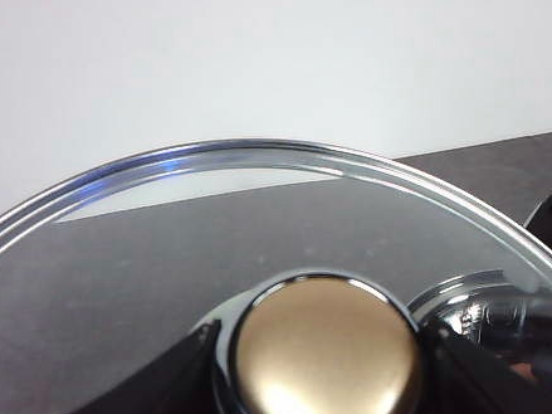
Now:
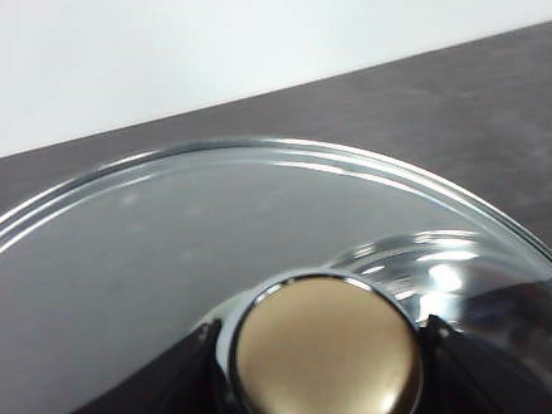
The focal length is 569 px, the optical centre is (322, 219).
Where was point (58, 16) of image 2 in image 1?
[215, 88]
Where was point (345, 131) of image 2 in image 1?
hidden
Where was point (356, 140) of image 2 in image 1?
hidden
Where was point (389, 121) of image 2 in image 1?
[484, 193]
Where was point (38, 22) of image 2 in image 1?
[199, 91]
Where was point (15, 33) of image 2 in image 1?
[180, 99]
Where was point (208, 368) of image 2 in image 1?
on the gripper
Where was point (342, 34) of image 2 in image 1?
[446, 115]
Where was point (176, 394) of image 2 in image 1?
on the gripper
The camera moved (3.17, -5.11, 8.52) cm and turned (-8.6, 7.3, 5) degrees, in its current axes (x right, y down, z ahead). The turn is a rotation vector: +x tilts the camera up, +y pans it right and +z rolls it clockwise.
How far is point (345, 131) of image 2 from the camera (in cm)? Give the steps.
Match in image 1: hidden, so can't triangulate
Depth: about 77.3 cm
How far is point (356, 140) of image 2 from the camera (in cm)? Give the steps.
Match in image 1: hidden, so can't triangulate
Depth: about 75.7 cm
